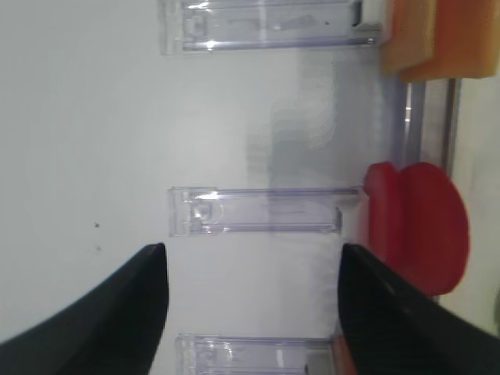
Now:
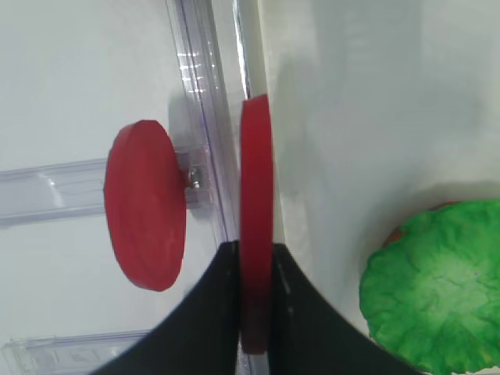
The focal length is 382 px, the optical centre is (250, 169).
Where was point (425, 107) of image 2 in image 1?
out of view
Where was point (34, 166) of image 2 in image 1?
[256, 188]
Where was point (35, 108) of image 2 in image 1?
[270, 145]
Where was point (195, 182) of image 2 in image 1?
hidden
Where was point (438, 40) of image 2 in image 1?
out of view
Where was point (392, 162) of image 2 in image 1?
out of view
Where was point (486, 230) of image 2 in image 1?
out of view
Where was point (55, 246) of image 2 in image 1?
[252, 255]
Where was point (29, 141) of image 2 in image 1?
[258, 169]
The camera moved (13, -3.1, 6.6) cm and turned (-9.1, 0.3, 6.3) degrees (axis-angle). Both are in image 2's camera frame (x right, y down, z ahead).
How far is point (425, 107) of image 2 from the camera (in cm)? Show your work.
Match in image 1: out of view, so can't triangulate
Estimated depth ~ 20.4 cm
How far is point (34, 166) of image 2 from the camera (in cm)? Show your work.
Match in image 1: (256, 188)
Lens distortion: small
Without the rotation = (256, 188) rotated by (9.1, -0.3, -6.3) degrees = (253, 127)
Shift in x = 253 - 34 = 219 px
Pixels from centre = 253 - 250 = 3 px
Depth = (focal length * move right - pixels from centre * move ahead) / shift = (382 * 13 - 3 * 6.6) / 219 = (4966 - 19.8) / 219 = 4946.2 / 219 = 22.6 cm
